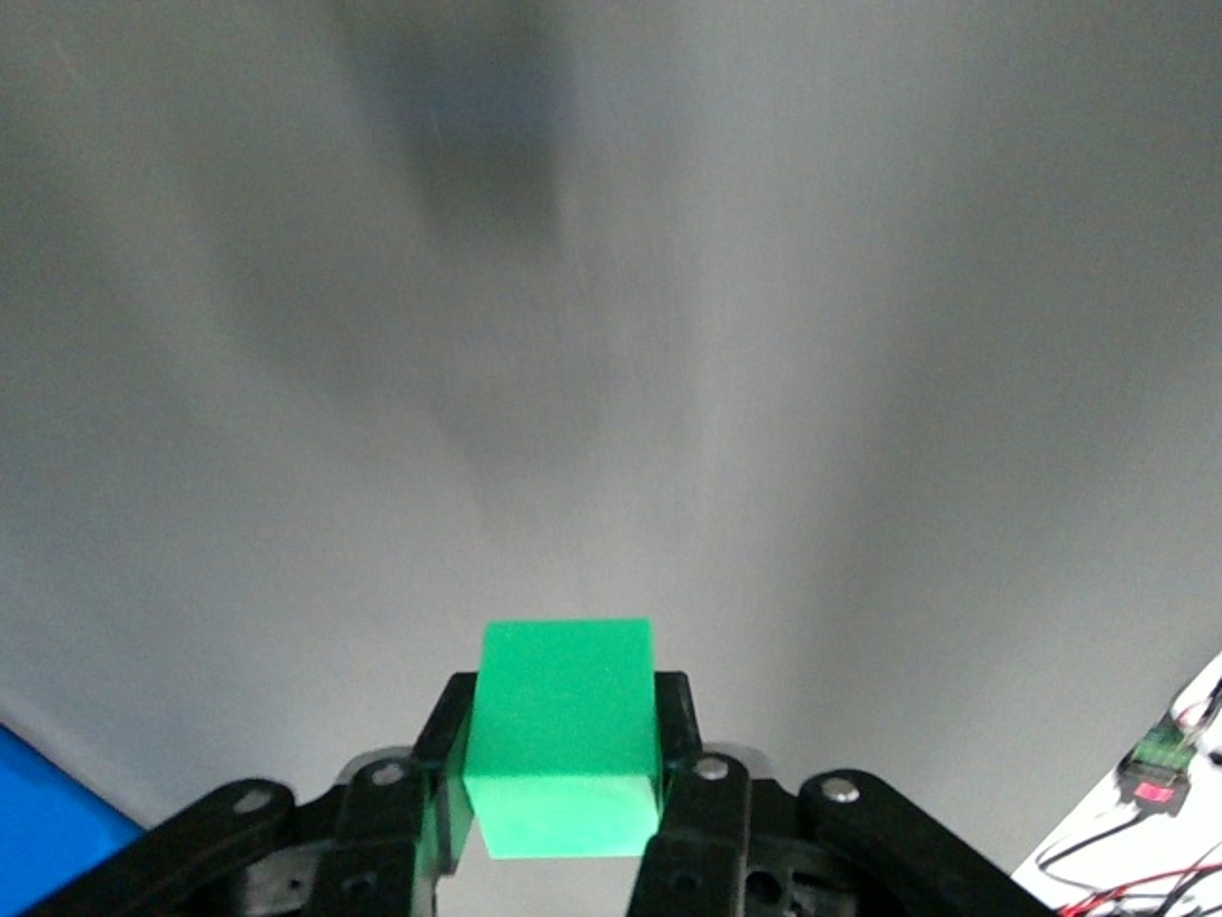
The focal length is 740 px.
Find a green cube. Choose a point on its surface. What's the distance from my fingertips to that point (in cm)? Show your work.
Where the fingertips would meet: pixel (570, 746), depth ≈ 16.4 cm
Green cube: pixel (562, 765), depth ≈ 13.1 cm
Ahead = object depth - fingertip depth = 13.1 - 16.4 = -3.3 cm
Right of the fingertips ≈ 0.1 cm
Down from the fingertips ≈ -0.9 cm
Straight-line distance = sqrt(ahead^2 + right^2 + down^2) = sqrt((-3.3)^2 + 0.1^2 + (-0.9)^2) = 3.4 cm
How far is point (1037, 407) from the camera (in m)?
0.256
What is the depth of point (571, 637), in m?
0.151
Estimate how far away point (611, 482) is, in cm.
27.7
